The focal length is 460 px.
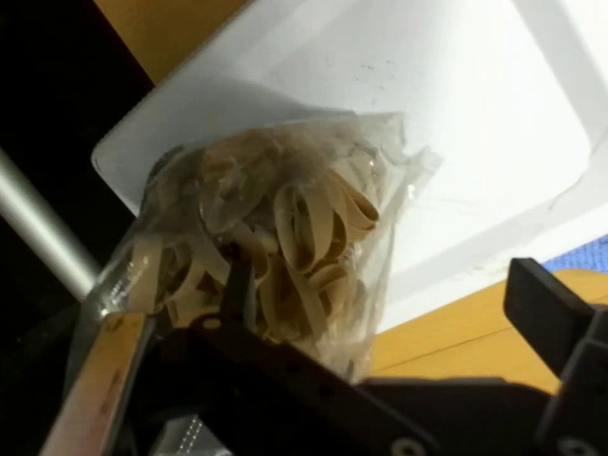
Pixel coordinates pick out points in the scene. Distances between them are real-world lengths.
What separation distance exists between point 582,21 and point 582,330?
228 mm

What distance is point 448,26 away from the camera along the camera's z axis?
29.8cm

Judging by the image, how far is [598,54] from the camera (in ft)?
0.923

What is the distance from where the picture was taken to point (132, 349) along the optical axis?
0.105 metres

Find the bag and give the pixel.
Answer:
(306, 215)

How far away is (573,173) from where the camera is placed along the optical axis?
1.070 ft

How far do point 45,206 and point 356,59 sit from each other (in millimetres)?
311

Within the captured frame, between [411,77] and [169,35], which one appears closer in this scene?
[411,77]

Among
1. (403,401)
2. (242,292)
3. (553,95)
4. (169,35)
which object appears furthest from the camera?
(169,35)

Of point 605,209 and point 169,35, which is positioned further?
point 169,35

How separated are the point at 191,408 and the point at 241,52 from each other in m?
0.263

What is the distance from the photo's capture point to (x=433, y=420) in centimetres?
9.0

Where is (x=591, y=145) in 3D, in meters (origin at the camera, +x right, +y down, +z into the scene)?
(0.192, -0.055, 0.314)

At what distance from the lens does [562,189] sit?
333 mm

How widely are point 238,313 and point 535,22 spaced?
0.886 ft

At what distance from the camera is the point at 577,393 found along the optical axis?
0.089 m

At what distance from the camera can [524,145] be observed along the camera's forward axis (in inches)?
12.80

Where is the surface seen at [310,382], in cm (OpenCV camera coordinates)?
(0.1, 3.0, 9.1)
